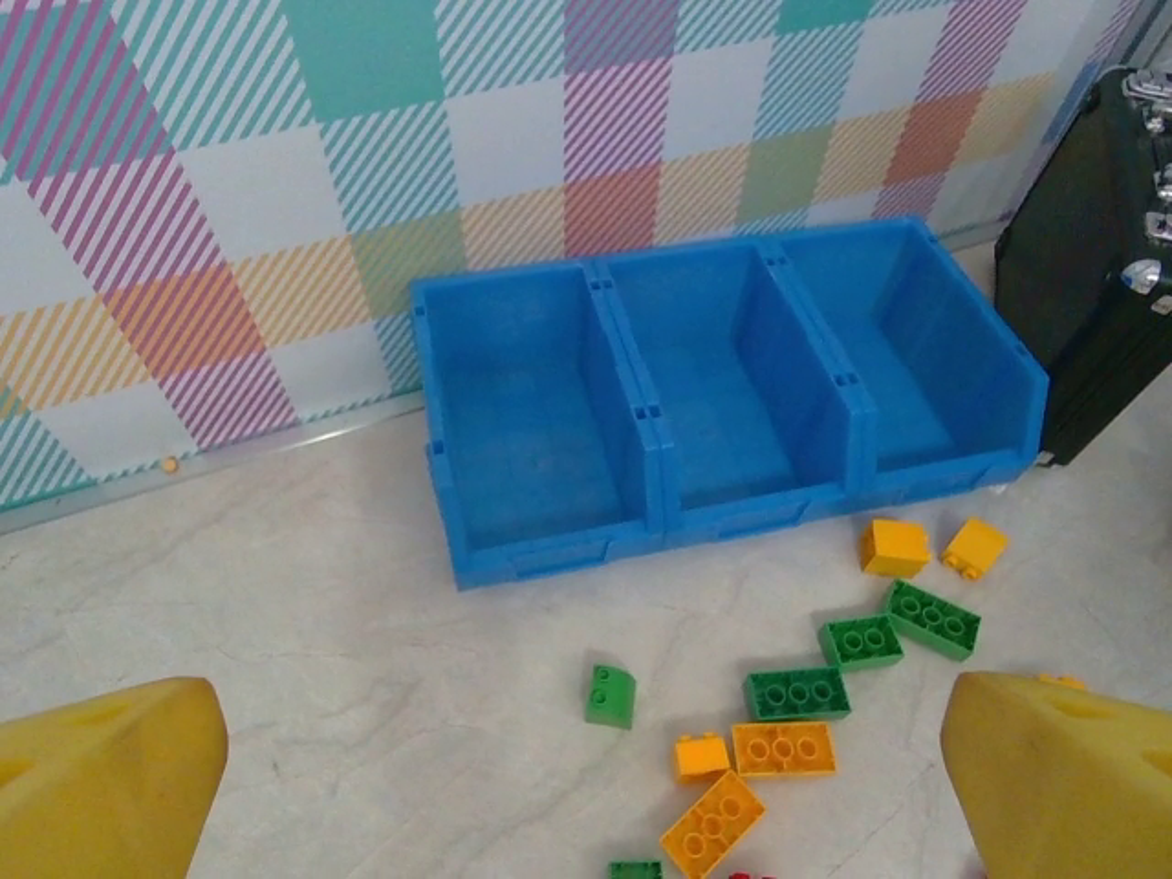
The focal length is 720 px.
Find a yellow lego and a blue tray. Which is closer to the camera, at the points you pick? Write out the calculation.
Yellow lego: at (726, 813), depth: about 43.6 cm
Blue tray: at (645, 401), depth: about 51.4 cm
Comparison: 43.6 < 51.4
Closer to the camera: yellow lego
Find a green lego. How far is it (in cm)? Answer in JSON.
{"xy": [925, 618], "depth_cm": 51.5}
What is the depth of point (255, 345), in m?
0.576
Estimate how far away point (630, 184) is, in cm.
60.5
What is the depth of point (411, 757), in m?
0.474
